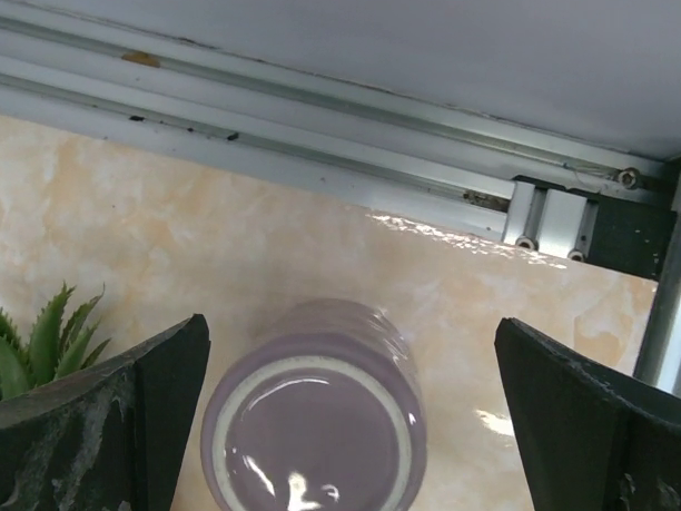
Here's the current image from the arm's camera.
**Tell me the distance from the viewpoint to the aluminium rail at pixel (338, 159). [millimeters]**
That's 267 millimeters.

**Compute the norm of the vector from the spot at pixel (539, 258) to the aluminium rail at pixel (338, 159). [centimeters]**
Roughly 11.9 centimeters in a straight line.

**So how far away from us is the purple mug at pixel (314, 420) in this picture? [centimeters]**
It's about 16.7 centimeters away.

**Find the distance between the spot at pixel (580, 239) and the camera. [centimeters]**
Looks like 25.9 centimeters.

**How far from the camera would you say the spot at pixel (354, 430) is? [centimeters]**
16.6 centimeters, roughly.

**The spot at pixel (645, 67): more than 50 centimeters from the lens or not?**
No.

